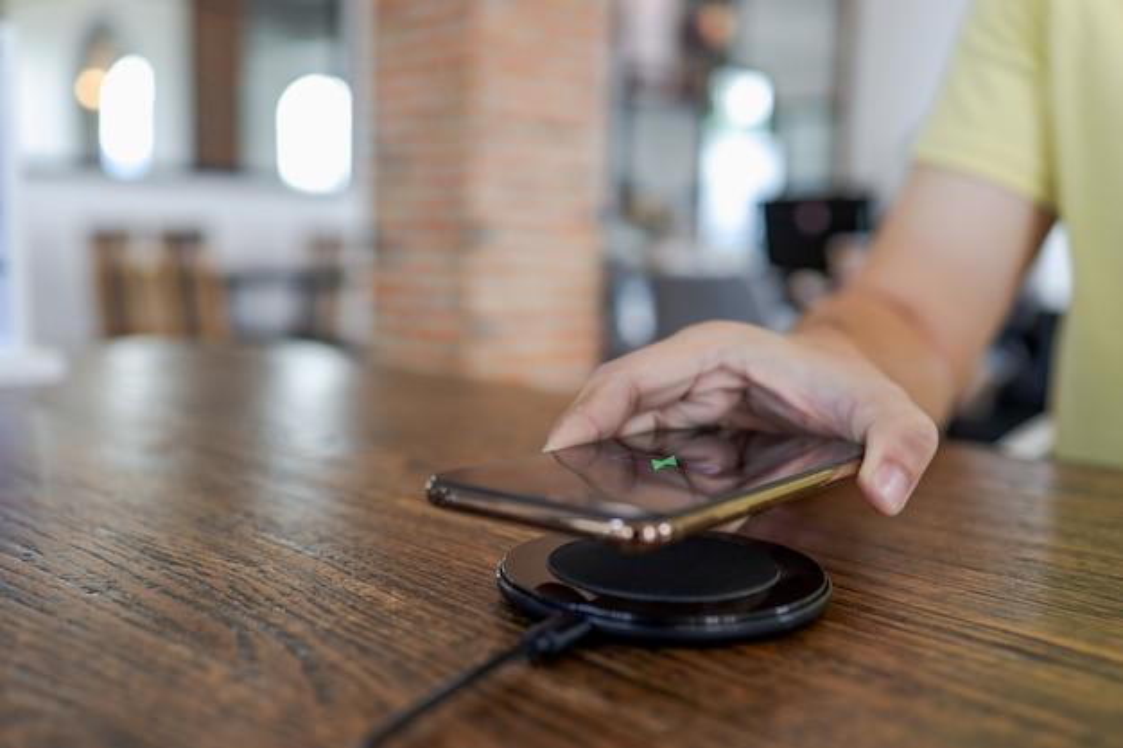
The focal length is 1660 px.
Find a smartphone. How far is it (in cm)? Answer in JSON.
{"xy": [648, 483], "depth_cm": 50.2}
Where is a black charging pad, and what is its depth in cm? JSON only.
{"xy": [670, 587], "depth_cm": 49.2}
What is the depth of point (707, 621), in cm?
47.6
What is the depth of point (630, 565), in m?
0.507
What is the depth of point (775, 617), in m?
0.485
